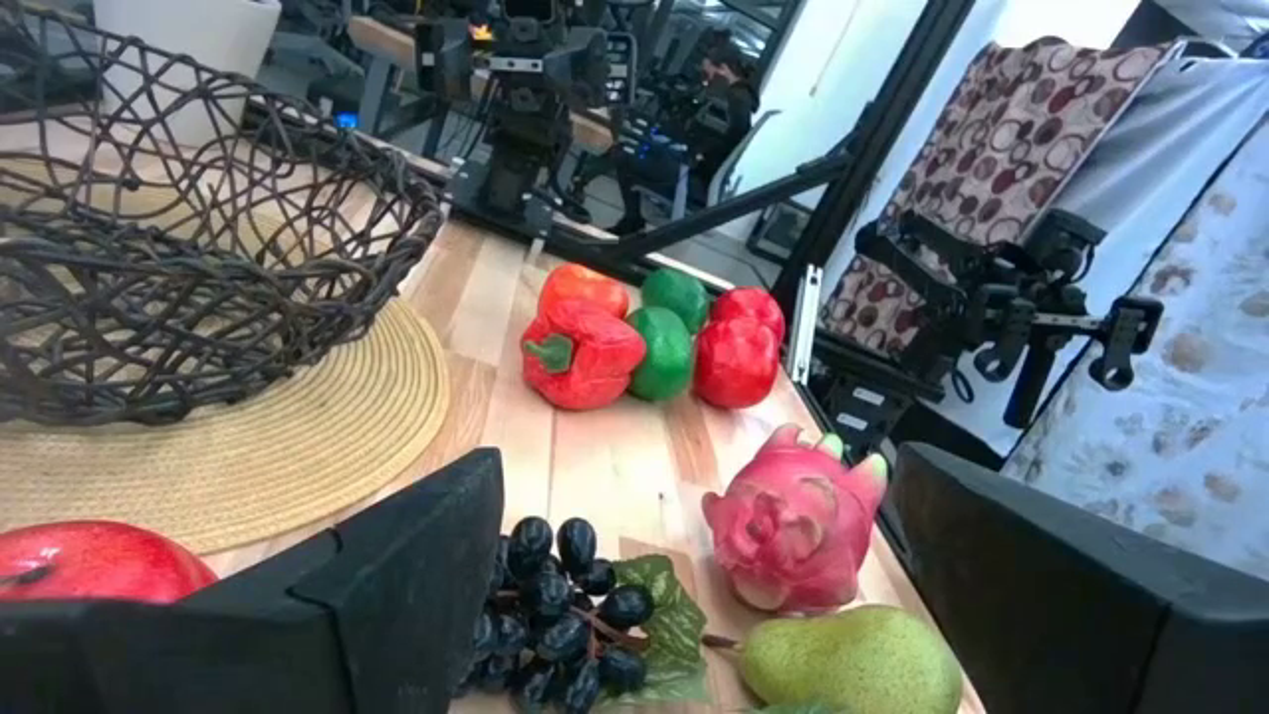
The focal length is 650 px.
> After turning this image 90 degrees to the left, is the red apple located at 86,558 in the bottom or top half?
bottom
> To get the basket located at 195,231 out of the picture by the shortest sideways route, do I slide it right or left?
left
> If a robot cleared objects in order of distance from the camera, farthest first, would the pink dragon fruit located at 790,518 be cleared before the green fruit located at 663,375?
no
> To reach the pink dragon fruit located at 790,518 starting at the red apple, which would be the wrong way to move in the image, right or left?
left
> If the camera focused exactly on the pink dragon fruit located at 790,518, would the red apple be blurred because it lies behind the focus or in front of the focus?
in front of the focus
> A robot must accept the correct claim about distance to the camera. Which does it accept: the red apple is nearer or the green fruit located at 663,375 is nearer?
the red apple is nearer
